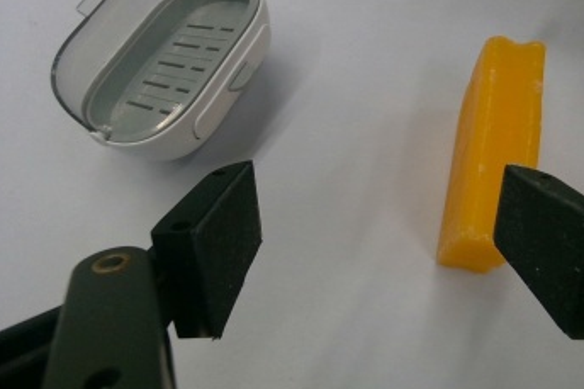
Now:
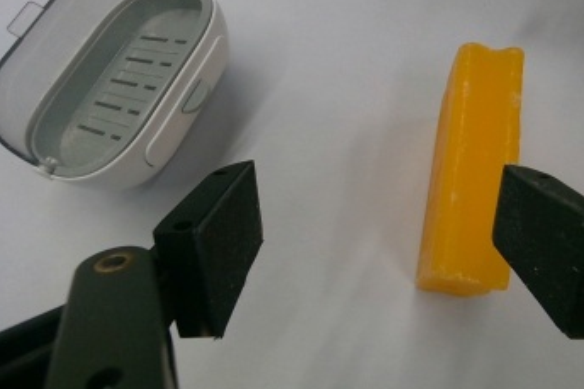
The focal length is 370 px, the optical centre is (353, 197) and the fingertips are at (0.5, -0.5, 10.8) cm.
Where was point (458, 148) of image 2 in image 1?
[485, 127]
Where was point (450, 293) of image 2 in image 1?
[470, 268]
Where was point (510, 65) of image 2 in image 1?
[533, 56]
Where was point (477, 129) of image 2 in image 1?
[503, 111]
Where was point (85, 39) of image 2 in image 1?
[138, 25]
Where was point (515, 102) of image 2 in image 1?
[537, 89]
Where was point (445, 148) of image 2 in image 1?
[473, 127]
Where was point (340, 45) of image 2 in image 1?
[369, 41]
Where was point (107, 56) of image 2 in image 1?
[157, 41]
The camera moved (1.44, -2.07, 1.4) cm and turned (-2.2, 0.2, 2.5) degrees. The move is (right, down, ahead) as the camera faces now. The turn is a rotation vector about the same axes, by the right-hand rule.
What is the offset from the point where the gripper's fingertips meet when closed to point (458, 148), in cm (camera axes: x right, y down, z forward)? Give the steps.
Match in image 1: (485, 127)
Lens distortion: small
Corrected for the turn = (485, 127) rotated by (2.2, -0.2, -2.5) degrees = (481, 107)
Parallax in y = 107 - 148 = -41 px
Pixels from centre = 107 - 197 = -90 px
Depth = (focal length * move down - pixels from centre * move ahead) / parallax = (370 * (-2.07) - (-90) * 1.4) / (-41) = (-765.9 - (-126)) / (-41) = -639.9 / (-41) = 15.6 cm
Right of the camera = (x - centre x) * depth / focal length = (458 - 353) * 15.6 / 370 = 4.4 cm
Down from the camera = (y - centre y) * depth / focal length = (148 - 197) * 15.6 / 370 = -2.1 cm
From the fingertips = (right, down, depth) - fingertips = (4.4, -2.1, 15.6) - (0.5, -0.5, 10.8) = (3.9, -1.6, 4.8) cm
Would the fingertips close on that exact spot? no
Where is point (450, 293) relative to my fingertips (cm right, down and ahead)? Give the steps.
Match in image 1: (470, 268)
Lens distortion: small
Corrected for the turn = (470, 268) rotated by (2.2, -0.2, -2.5) degrees = (471, 248)
Parallax in y = 248 - 293 = -45 px
Pixels from centre = 248 - 197 = 51 px
Depth = (focal length * move down - pixels from centre * move ahead) / parallax = (370 * (-2.07) - 51 * 1.4) / (-45) = (-765.9 - 71.4) / (-45) = -837.3 / (-45) = 18.6 cm
Right of the camera = (x - centre x) * depth / focal length = (450 - 353) * 18.6 / 370 = 4.9 cm
Down from the camera = (y - centre y) * depth / focal length = (293 - 197) * 18.6 / 370 = 4.8 cm
From the fingertips = (right, down, depth) - fingertips = (4.9, 4.8, 18.6) - (0.5, -0.5, 10.8) = (4.4, 5.3, 7.8) cm
Would the fingertips close on that exact spot? no
